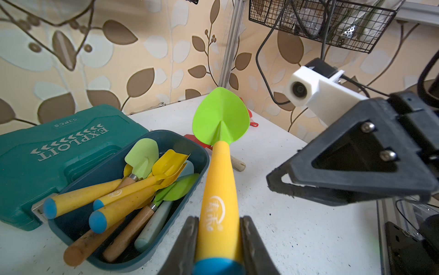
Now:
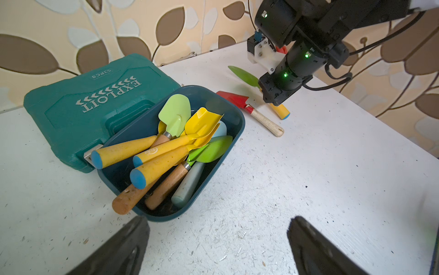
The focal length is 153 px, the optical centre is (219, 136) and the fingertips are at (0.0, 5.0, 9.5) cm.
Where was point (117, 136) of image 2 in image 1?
[76, 182]
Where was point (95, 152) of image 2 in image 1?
[50, 200]
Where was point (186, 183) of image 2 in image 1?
[152, 224]
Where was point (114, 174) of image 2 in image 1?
[69, 224]
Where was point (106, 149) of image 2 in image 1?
[63, 196]
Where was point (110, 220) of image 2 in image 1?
out of view
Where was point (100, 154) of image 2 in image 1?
[55, 201]
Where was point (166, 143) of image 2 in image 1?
[132, 184]
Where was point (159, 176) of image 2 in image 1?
[122, 218]
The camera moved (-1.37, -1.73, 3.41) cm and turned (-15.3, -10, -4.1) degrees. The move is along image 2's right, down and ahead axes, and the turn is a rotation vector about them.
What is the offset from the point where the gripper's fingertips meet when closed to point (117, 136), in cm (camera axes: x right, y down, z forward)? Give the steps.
In image 1: (76, 182)
Lens distortion: small
Corrected for the turn = (76, 182) rotated by (15.3, 10, 4.1) degrees = (122, 129)
Shift in y = 129 - 136 = -7 px, too small to triangulate
Depth by eye: about 24.5 cm
Right of the camera = (x - centre x) * depth / focal length = (117 - 219) * 24.5 / 153 = -16.3 cm
Down from the camera = (y - centre y) * depth / focal length = (136 - 136) * 24.5 / 153 = 0.0 cm
Offset = (right, down, depth) - fingertips = (-16.3, 0.0, 24.5) - (0.0, 5.0, 9.5) = (-16.3, -5.0, 15.0) cm
If I closed now, would that point be between the fingertips? no
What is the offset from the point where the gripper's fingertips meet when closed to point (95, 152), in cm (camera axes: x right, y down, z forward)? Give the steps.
In image 1: (50, 200)
Lens distortion: small, but non-square pixels can throw off triangulation
Depth by eye: about 20.3 cm
Right of the camera: about -16.3 cm
Down from the camera: about 2.0 cm
Offset = (right, down, depth) - fingertips = (-16.3, 2.0, 20.3) - (0.0, 5.0, 9.5) = (-16.3, -3.0, 10.8) cm
If I closed now, would that point be between the fingertips? no
